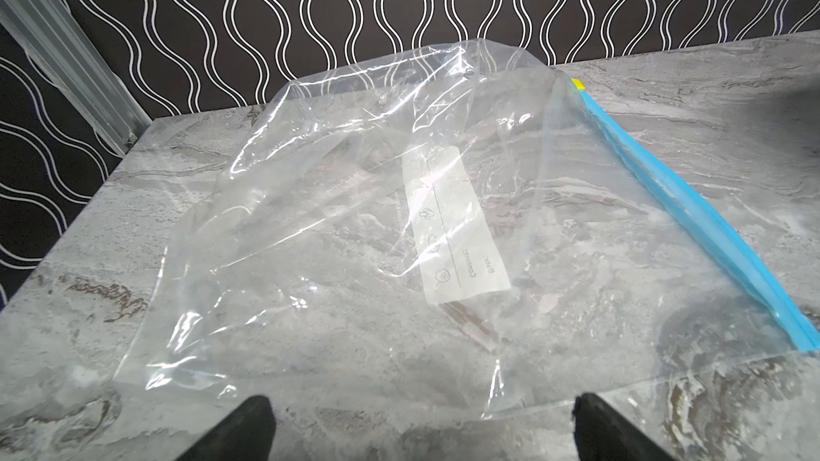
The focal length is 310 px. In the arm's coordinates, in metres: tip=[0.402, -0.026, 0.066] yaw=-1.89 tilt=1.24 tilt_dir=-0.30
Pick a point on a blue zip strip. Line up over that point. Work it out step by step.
Blue zip strip: at (683, 202)
Going straight down, the gripper lands at: (434, 458)
Error right in the image ≈ 0.174 m
Error up in the image ≈ 0.133 m
Image right, in the arm's axes = (cos(yaw), sin(yaw)) = (cos(-1.89), sin(-1.89)) = (-0.314, -0.949)
Image up, in the arm's axes = (-sin(yaw), cos(yaw)) = (0.949, -0.314)
Move = error right * image right + error up * image up = 0.174 * (-0.314, -0.949) + 0.133 * (0.949, -0.314) = (0.072, -0.207) m
Target = tip + move = (0.402, -0.026) + (0.072, -0.207) = (0.474, -0.233) m
Distance to move = sqrt(0.072^2 + (-0.207)^2) = 0.219 m
Lined up before the move (within 0.02 m)? 0.219 >= 0.02, so no
